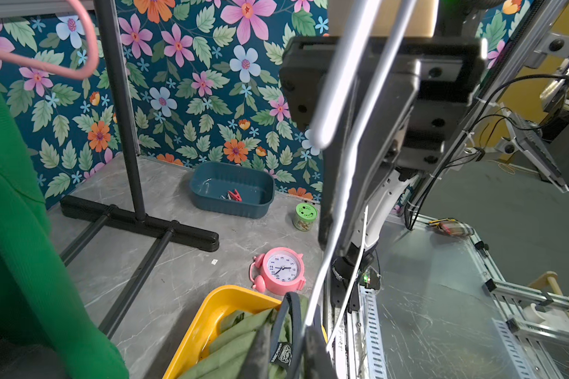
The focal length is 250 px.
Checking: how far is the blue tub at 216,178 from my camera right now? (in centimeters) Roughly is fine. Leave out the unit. 85
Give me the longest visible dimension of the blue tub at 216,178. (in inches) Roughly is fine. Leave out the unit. 10
